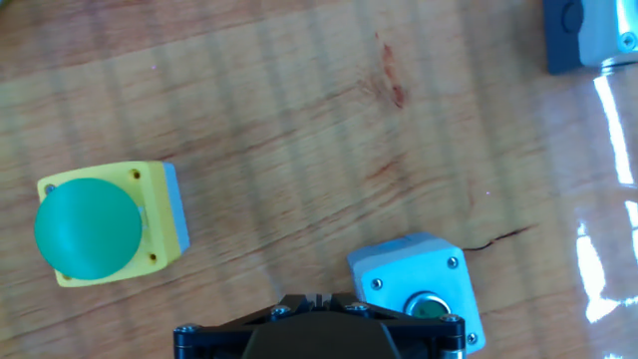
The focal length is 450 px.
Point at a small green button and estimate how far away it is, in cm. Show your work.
Pixel: (430, 309)
Opposite edges: (414, 309), (446, 309)
Size in pixels = 446 - 414 = 32 px
Actual size ~ 2.0 cm
Distance = focal length * actual size / size in pixels = 450 * 2.0 / 32 = 28.1 cm
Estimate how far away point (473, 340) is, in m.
0.30
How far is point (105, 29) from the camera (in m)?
0.34
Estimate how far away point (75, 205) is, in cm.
26.4
